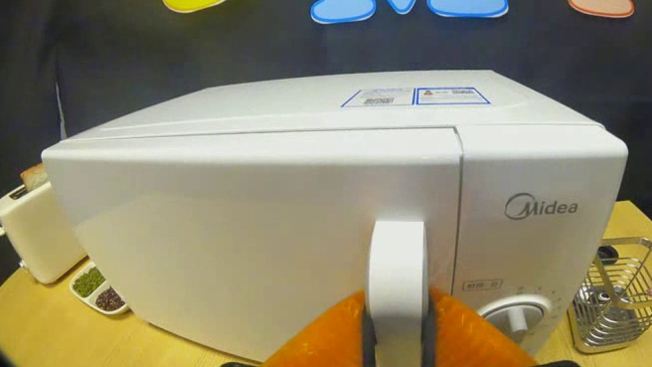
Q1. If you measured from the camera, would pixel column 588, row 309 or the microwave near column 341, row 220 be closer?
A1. the microwave near column 341, row 220

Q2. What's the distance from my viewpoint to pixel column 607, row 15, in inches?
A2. 13.2 in

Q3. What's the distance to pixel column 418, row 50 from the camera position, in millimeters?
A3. 492 mm

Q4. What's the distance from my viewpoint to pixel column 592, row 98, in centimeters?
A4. 41.0 cm

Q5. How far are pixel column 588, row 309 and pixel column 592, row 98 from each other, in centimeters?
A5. 44.5 cm

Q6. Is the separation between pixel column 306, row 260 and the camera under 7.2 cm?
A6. no

